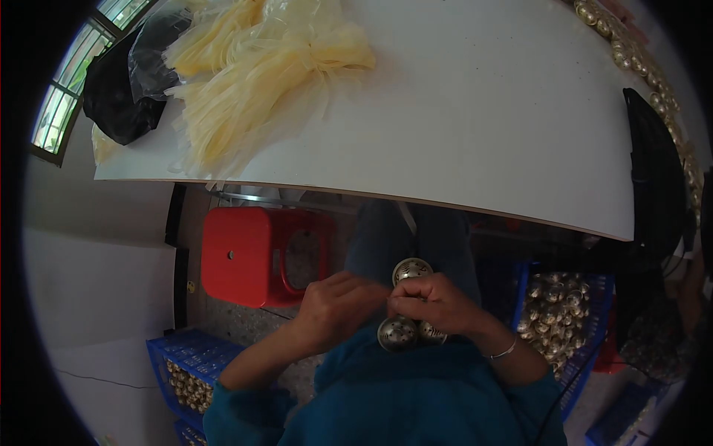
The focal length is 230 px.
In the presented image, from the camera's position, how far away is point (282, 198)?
3.279 ft

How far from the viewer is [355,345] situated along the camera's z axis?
1.078 ft

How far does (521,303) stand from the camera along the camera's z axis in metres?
0.474

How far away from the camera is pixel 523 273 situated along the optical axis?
0.479 m

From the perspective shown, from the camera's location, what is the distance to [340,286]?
0.702 feet

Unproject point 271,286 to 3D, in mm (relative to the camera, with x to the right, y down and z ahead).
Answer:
(-262, 157, 535)

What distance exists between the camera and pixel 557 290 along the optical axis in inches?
18.04

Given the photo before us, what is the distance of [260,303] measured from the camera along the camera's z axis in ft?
1.752

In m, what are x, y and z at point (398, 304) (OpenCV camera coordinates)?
(0.025, 0.078, 0.214)

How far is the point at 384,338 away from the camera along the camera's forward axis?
1.024 feet

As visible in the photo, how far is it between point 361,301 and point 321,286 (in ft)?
0.142

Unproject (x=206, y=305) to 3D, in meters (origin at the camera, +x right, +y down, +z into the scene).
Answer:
(-0.973, 0.468, 1.012)

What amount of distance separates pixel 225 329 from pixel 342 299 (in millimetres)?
1242

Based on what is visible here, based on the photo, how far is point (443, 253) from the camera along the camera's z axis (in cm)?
37.3
